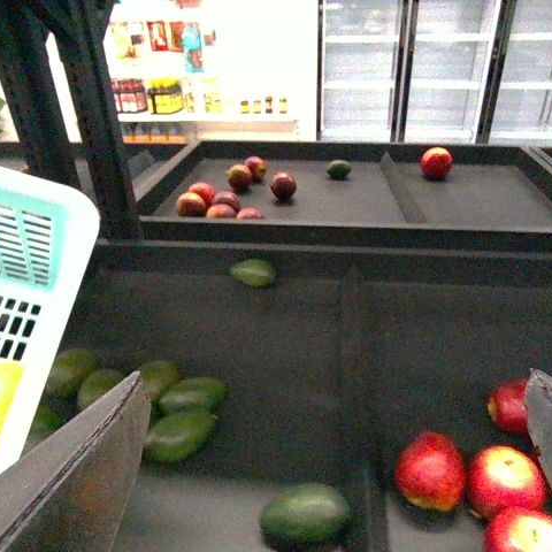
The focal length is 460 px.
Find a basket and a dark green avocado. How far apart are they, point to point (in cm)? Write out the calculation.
Basket: at (24, 265), depth: about 48.6 cm
Dark green avocado: at (305, 513), depth: about 47.7 cm
Offset across the image: about 39.7 cm
Depth offset = 48.6 - 47.7 = 0.9 cm
Distance = sqrt(offset across the image^2 + depth offset^2) = sqrt(39.7^2 + 0.9^2) = 39.7 cm
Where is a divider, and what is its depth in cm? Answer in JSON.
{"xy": [352, 381], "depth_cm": 68.5}
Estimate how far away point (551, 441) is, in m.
0.09
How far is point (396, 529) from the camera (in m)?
0.50
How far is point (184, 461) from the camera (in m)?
0.58
